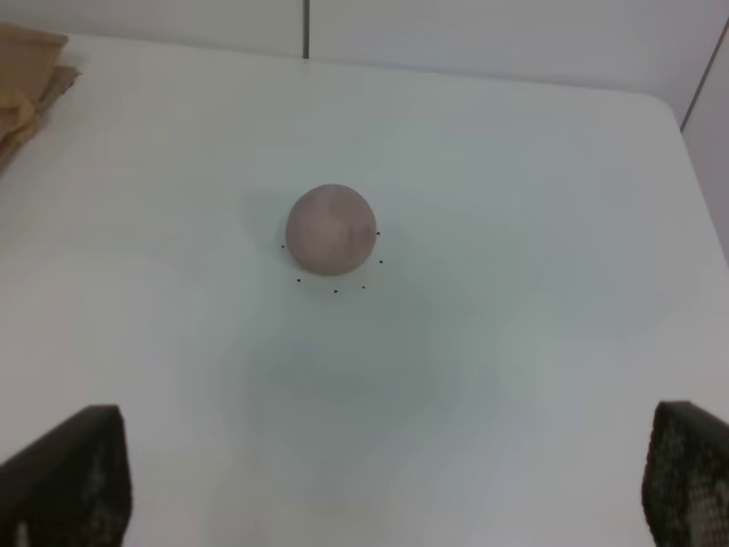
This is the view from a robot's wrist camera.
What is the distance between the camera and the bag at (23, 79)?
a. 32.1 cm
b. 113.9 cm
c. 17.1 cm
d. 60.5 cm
d.

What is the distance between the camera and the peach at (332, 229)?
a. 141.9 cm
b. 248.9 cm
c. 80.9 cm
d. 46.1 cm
d.

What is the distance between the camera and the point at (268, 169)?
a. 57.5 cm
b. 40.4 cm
a.

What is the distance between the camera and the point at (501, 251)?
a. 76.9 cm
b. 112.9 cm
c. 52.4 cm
c.

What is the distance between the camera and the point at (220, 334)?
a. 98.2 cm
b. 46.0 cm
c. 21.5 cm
b.

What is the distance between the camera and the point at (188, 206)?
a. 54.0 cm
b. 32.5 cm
a.

